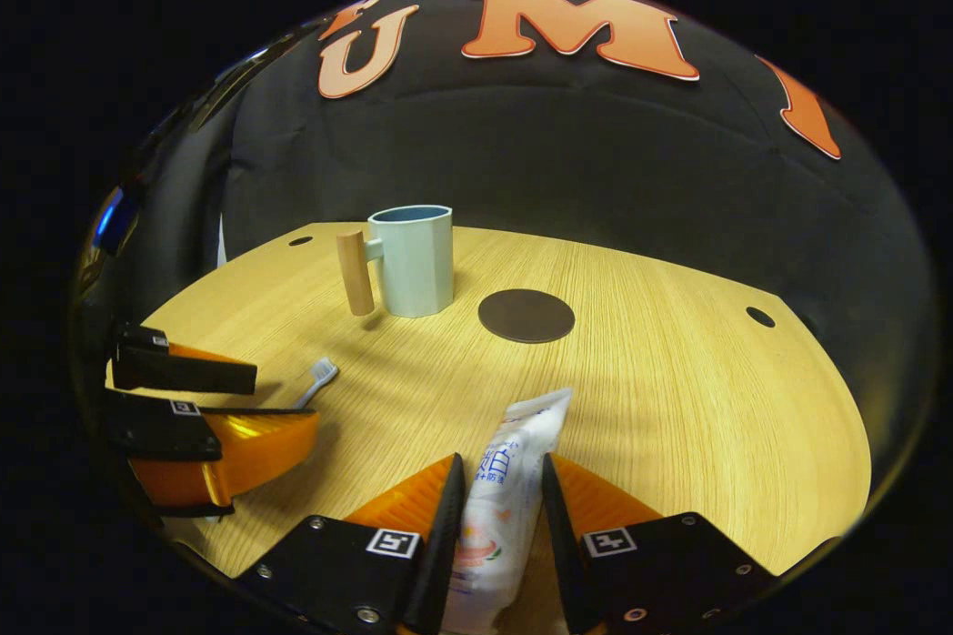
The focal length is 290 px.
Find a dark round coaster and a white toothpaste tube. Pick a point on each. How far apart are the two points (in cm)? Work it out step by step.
Dark round coaster: pixel (526, 316), depth ≈ 26.3 cm
White toothpaste tube: pixel (504, 499), depth ≈ 10.7 cm
Gap in the image plane ≈ 10.2 cm
Depth gap = 26.3 − 10.7 = 15.6 cm
Distance = √(gap in the image plane² + depth gap²) = √(10.2² + 15.6²) = 18.6 cm
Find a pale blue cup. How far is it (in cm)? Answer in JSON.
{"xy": [411, 259], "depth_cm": 21.6}
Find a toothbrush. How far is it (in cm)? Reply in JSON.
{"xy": [320, 374], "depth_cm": 18.6}
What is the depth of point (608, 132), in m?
0.30
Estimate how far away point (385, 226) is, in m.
0.20
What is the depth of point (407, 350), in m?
0.22
